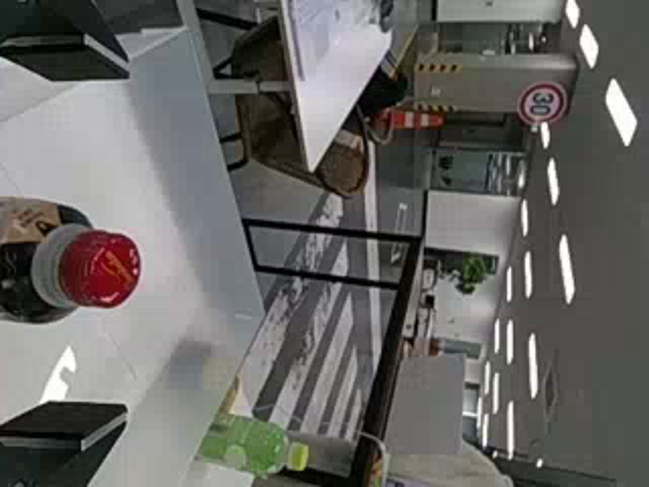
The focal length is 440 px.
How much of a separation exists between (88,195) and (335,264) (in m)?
4.063

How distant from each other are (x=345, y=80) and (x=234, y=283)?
3.572 ft

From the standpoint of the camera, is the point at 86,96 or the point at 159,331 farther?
the point at 159,331

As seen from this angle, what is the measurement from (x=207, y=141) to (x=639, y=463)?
183.61 inches

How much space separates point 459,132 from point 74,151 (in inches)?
479.83

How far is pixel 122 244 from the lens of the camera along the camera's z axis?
0.759ft

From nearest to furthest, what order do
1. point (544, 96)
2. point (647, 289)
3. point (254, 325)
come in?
point (254, 325) → point (647, 289) → point (544, 96)

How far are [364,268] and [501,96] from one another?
4489 millimetres

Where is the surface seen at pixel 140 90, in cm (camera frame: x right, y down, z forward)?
(-16.6, -13.9, 40.1)

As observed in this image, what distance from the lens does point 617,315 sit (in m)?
4.367

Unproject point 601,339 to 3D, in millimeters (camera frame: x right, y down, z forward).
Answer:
(3075, 1073, 4728)

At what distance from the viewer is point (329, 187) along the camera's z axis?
1448 millimetres

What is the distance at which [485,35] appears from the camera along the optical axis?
9.601 meters

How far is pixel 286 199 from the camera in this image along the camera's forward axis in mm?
3067

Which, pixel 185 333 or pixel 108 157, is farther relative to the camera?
pixel 185 333

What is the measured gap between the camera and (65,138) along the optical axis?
352 mm

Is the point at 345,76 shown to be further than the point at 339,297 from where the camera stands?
No

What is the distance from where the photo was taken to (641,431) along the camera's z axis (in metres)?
3.614

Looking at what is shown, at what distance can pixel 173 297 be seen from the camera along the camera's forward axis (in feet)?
1.659

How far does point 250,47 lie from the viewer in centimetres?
140.0

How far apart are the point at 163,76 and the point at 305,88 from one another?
2.578 ft

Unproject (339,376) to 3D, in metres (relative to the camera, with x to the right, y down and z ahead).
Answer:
(0.174, 1.487, 4.904)

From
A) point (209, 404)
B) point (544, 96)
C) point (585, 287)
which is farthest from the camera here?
point (585, 287)
